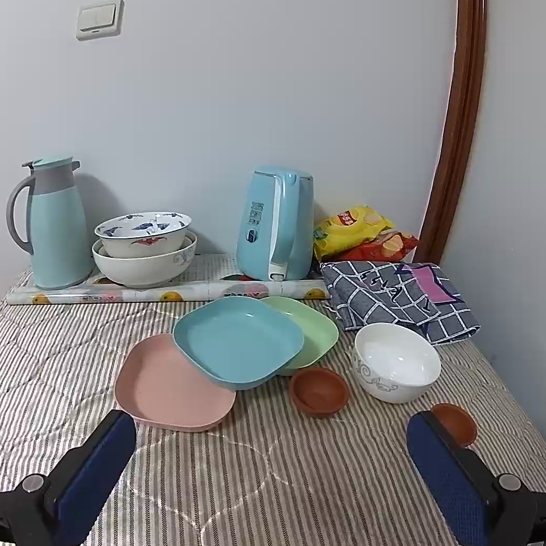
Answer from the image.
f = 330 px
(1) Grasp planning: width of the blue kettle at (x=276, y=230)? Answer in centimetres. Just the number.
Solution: 12.9
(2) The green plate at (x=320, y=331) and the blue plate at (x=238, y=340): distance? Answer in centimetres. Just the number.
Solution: 13.6
